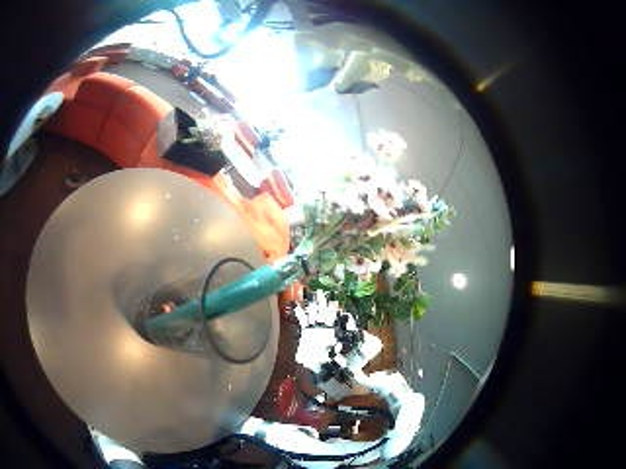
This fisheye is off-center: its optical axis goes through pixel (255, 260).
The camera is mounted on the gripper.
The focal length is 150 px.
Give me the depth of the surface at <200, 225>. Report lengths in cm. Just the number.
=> 47.8
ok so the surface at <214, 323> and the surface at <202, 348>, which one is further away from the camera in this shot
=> surface at <214, 323>
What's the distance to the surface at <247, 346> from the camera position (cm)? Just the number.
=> 15.4
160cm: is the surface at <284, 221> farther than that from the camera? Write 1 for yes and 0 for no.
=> 1
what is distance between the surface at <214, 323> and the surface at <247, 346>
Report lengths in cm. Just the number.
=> 5.4
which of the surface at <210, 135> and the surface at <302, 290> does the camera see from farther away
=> surface at <302, 290>
